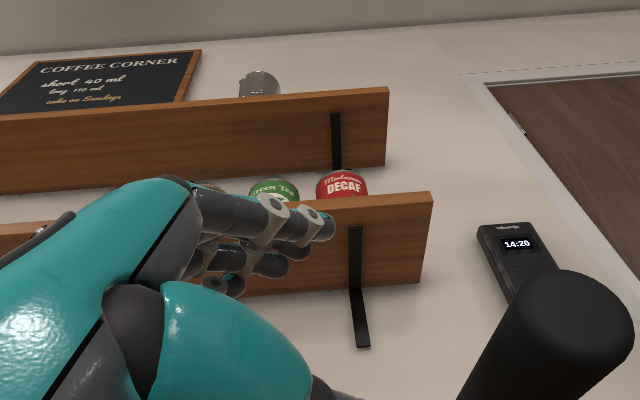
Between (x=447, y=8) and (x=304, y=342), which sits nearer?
(x=304, y=342)

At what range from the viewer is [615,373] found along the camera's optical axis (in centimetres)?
52.5

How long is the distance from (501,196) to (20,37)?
1.594 m

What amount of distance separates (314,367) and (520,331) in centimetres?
49.1

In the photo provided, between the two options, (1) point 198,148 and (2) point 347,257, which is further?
(1) point 198,148

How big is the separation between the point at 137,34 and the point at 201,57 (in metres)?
0.275

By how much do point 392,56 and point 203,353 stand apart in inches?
52.61

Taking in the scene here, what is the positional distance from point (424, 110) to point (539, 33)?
2.131ft

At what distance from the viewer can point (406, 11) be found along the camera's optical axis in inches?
56.59

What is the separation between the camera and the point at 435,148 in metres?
0.909

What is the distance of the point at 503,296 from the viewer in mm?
618

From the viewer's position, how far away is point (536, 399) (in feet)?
0.359

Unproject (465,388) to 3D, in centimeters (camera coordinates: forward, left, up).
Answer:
(14.8, -5.2, -6.7)

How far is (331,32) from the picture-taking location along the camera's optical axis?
1.465 metres

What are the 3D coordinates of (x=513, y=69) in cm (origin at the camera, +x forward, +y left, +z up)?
(117.6, -54.5, 36.8)

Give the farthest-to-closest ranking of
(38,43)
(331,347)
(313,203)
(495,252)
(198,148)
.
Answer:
(38,43)
(198,148)
(495,252)
(331,347)
(313,203)

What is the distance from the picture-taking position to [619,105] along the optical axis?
40.71 inches

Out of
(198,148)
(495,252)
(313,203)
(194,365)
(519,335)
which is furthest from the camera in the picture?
(198,148)

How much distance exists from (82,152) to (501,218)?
78.7 centimetres

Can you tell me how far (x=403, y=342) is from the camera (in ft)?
1.875

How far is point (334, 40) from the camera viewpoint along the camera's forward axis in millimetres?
1407

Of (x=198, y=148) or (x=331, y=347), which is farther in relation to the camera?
(x=198, y=148)

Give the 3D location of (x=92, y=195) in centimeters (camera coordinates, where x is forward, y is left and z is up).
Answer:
(84.7, 46.2, 0.9)
